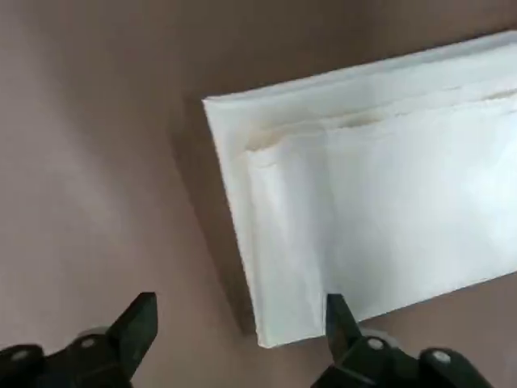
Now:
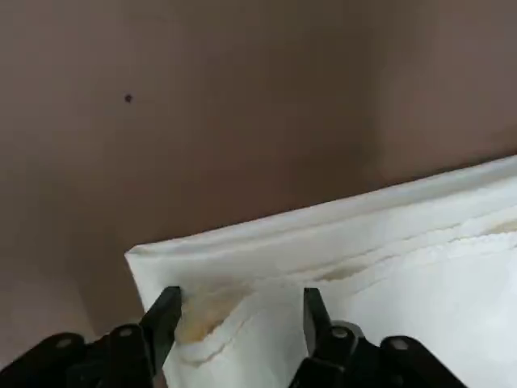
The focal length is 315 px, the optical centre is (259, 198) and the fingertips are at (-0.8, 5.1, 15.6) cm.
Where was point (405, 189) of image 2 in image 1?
[413, 57]
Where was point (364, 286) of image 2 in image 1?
[380, 136]
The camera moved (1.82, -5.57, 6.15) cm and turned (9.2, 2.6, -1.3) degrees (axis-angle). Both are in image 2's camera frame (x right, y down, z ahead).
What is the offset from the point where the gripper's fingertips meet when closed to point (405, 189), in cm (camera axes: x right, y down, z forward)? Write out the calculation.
Match in image 1: (413, 57)
Lens distortion: small
Corrected for the turn = (413, 57) rotated by (-9.2, -2.6, 1.3) degrees = (390, 119)
Shift in y = 119 - 189 = -70 px
Pixels from centre = 119 - 198 = -79 px
Depth = (focal length * move down - pixels from centre * move ahead) / shift = (315 * (-5.57) - (-79) * 6.15) / (-70) = (-1754.55 - (-485.85)) / (-70) = -1268.7 / (-70) = 18.1 cm
Right of the camera = (x - centre x) * depth / focal length = (405 - 259) * 18.1 / 315 = 8.4 cm
Down from the camera = (y - centre y) * depth / focal length = (189 - 198) * 18.1 / 315 = -0.5 cm
Offset = (right, down, depth) - fingertips = (8.4, -0.5, 18.1) - (-0.8, 5.1, 15.6) = (9.2, -5.6, 2.5) cm
Is that point where the fingertips would close? no
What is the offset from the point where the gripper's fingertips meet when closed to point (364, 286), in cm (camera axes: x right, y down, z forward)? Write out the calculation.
Match in image 1: (380, 136)
Lens distortion: small
Corrected for the turn = (380, 136) rotated by (-9.2, -2.6, 1.3) degrees = (363, 190)
Shift in y = 190 - 286 = -96 px
Pixels from centre = 190 - 198 = -8 px
Depth = (focal length * move down - pixels from centre * move ahead) / shift = (315 * (-5.57) - (-8) * 6.15) / (-96) = (-1754.55 - (-49.2)) / (-96) = -1705.35 / (-96) = 17.8 cm
Right of the camera = (x - centre x) * depth / focal length = (364 - 259) * 17.8 / 315 = 5.9 cm
Down from the camera = (y - centre y) * depth / focal length = (286 - 198) * 17.8 / 315 = 5.0 cm
Offset = (right, down, depth) - fingertips = (5.9, 5.0, 17.8) - (-0.8, 5.1, 15.6) = (6.7, -0.1, 2.2) cm
Is that point where the fingertips would close? no
